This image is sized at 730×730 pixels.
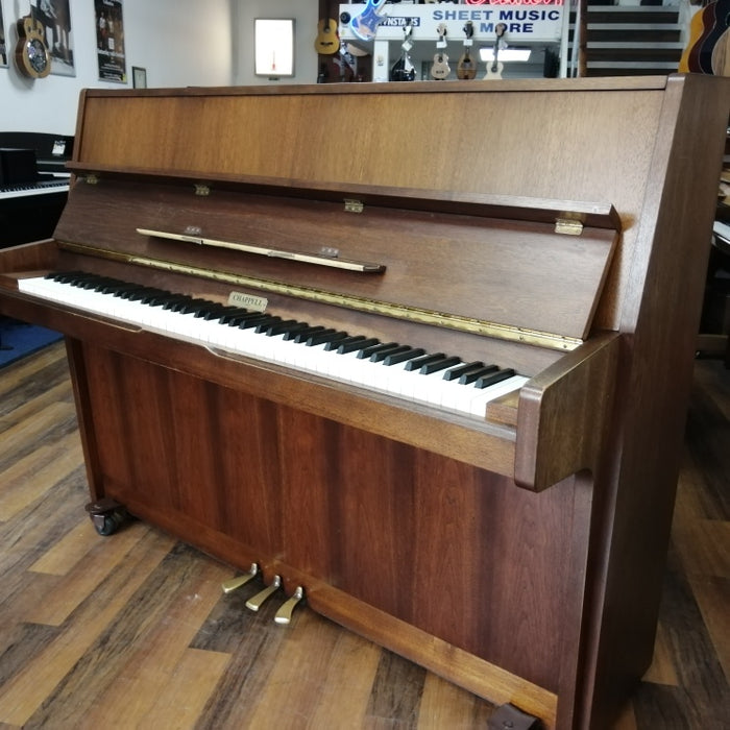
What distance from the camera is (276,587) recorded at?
1813mm

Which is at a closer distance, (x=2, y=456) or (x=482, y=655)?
(x=482, y=655)

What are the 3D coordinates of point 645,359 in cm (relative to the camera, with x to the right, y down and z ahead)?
(45, -1, 115)

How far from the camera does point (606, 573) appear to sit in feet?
3.98

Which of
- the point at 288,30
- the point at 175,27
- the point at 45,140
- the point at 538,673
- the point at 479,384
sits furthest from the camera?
the point at 288,30

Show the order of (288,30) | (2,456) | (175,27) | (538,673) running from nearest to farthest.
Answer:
(538,673) → (2,456) → (175,27) → (288,30)

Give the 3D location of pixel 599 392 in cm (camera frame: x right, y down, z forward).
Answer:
(35, 4, 108)

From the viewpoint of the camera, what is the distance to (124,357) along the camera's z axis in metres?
1.97

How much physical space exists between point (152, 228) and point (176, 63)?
621 centimetres

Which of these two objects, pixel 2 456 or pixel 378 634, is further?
pixel 2 456

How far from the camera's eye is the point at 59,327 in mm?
1651

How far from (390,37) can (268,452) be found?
5278 mm

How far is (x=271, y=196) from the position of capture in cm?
160

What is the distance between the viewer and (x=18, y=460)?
2.62m

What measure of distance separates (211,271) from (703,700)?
1.40 m

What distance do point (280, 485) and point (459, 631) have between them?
54cm

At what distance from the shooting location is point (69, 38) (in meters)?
5.20

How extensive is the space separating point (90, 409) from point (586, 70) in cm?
564

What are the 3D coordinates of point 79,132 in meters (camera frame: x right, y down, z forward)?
(-0.79, -0.64, 2.00)

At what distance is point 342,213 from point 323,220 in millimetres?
45

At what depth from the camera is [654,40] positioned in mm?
6895

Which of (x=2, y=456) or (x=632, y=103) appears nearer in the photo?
(x=632, y=103)

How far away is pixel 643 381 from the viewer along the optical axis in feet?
3.83
